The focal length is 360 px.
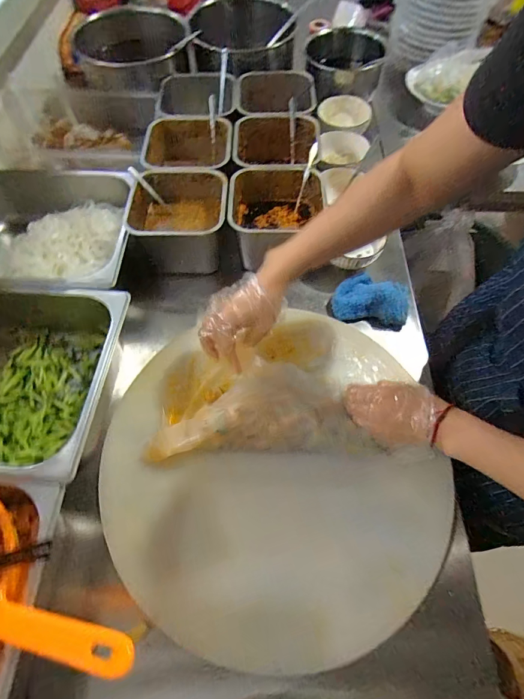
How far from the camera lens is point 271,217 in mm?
663

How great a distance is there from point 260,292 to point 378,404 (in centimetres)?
19.4

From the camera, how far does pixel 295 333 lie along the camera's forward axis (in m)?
0.592

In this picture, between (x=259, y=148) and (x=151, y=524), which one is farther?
(x=259, y=148)

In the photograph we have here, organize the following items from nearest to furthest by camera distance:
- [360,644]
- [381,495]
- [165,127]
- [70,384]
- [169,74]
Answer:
[360,644]
[381,495]
[70,384]
[165,127]
[169,74]

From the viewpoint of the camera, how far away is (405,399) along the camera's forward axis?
16.67 inches

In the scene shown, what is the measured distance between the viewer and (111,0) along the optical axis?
3.676 ft

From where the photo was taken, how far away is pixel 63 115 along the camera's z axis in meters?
0.829

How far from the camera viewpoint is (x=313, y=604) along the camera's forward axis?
41.9cm

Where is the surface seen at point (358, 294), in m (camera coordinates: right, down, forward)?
(0.160, -0.092, 0.603)

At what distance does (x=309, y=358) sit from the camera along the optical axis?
0.571m

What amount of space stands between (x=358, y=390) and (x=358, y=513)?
162 millimetres

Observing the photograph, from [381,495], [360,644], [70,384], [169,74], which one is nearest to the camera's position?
[360,644]

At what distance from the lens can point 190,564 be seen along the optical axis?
43.5 centimetres

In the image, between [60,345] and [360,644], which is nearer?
[360,644]

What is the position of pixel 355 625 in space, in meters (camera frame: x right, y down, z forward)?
(0.103, 0.305, 0.403)

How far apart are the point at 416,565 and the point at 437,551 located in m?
0.030

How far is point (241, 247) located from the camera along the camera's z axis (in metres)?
0.592

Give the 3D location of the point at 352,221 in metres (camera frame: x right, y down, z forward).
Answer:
(0.107, -0.151, 0.432)

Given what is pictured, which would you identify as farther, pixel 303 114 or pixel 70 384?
pixel 303 114

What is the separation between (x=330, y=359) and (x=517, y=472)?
272 millimetres

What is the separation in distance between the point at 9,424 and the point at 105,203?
0.420 meters

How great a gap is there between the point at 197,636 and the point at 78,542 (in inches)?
9.20
